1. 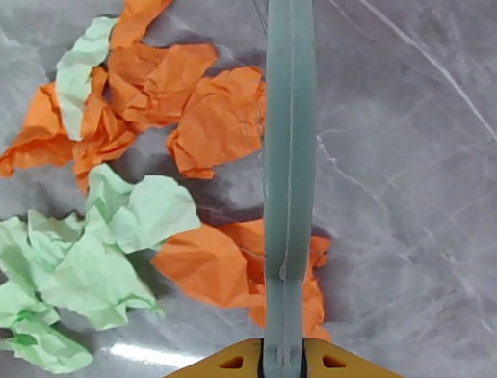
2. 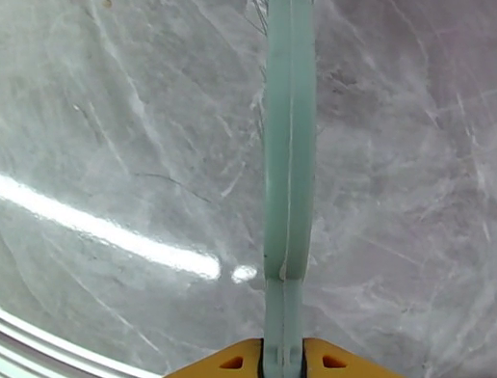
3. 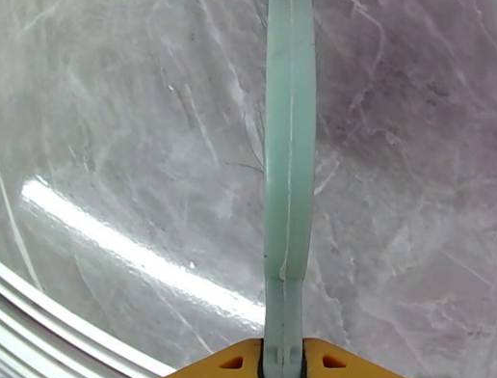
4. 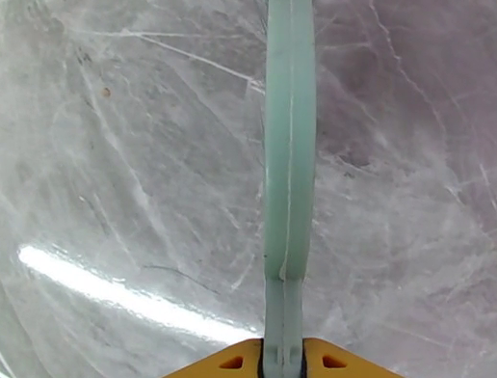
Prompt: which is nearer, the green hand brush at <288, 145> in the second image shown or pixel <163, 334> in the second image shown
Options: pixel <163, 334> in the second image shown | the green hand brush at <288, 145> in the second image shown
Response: the green hand brush at <288, 145> in the second image shown

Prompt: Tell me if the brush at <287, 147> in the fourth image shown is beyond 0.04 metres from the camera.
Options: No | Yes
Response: Yes

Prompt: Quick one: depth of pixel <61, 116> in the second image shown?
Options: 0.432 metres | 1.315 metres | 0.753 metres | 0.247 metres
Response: 0.247 metres

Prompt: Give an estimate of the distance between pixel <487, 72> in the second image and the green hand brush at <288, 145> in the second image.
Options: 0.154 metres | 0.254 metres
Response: 0.254 metres

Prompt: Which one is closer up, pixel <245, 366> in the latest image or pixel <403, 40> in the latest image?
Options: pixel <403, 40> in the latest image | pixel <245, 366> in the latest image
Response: pixel <245, 366> in the latest image

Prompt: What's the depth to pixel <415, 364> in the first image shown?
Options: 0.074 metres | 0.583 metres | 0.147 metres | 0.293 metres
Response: 0.293 metres

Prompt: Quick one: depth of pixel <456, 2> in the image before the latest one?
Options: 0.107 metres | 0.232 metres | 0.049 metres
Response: 0.232 metres

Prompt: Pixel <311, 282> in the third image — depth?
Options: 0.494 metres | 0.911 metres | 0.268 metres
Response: 0.268 metres

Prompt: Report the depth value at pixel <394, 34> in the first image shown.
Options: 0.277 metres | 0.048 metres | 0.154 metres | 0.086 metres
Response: 0.277 metres

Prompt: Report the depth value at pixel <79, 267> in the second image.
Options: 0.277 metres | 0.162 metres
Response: 0.277 metres

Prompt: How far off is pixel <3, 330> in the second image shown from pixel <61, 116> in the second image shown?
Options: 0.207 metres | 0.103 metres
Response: 0.207 metres

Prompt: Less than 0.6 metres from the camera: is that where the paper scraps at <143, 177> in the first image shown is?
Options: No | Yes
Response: Yes

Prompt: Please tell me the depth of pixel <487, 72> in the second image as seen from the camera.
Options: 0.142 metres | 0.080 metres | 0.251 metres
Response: 0.251 metres

